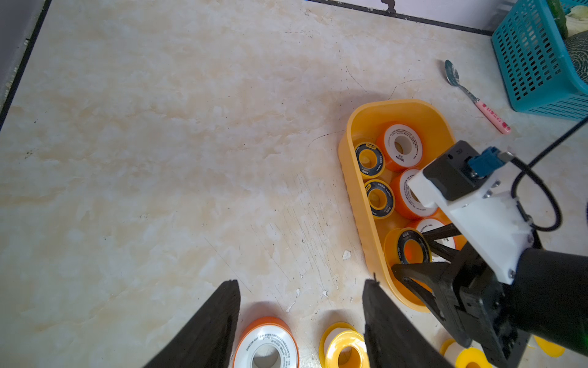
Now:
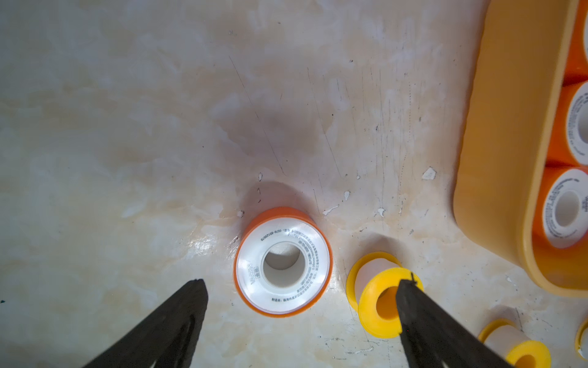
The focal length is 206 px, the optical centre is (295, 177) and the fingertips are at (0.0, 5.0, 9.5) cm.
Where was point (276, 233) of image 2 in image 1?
[255, 341]
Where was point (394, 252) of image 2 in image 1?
[345, 318]
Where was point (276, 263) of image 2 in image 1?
[264, 363]
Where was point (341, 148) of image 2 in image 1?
[285, 262]
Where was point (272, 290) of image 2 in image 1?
out of view
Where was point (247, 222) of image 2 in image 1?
[237, 340]
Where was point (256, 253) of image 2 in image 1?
[245, 361]
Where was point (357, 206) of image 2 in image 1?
[307, 297]
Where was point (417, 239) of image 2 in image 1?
[357, 302]
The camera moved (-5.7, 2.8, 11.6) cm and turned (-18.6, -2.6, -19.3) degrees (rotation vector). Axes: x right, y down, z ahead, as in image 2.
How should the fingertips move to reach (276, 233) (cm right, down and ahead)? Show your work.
In image 1: (255, 341)
Lens distortion: small, but non-square pixels can throw off triangulation
Depth: about 14.1 cm
Right of the camera: about -1.4 cm
Down from the camera: about 3.6 cm
Offset = (right, down, depth) - fingertips = (-1.4, 3.6, 14.1) - (0.0, 5.0, 9.5) = (-1.4, -1.4, 4.6) cm
If I closed now, would that point be between the fingertips? no
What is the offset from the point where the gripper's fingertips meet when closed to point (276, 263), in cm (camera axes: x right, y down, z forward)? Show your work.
In image 1: (264, 363)
Lens distortion: small, but non-square pixels can throw off triangulation
Depth: about 16.7 cm
Right of the camera: about -1.6 cm
Down from the camera: about 6.5 cm
Offset = (right, down, depth) - fingertips = (-1.6, 6.5, 16.7) - (0.0, 5.0, 9.5) = (-1.6, 1.5, 7.2) cm
If I closed now, would that point be between the fingertips? no
